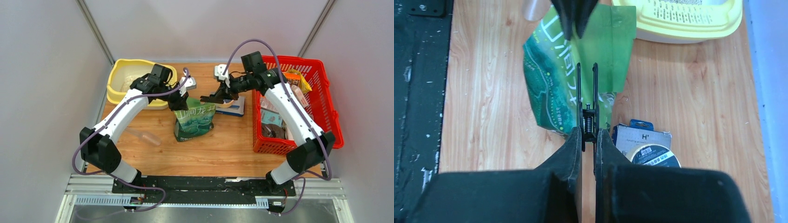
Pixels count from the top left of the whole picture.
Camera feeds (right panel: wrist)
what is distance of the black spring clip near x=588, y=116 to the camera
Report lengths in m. 0.153 metres
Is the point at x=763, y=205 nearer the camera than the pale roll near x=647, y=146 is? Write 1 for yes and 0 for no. 0
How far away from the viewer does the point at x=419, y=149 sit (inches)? 14.7 inches
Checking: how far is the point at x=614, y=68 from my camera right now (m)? 0.274 metres
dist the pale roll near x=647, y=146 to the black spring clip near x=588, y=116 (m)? 0.239 metres
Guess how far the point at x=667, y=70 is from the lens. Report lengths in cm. 46.6 centimetres
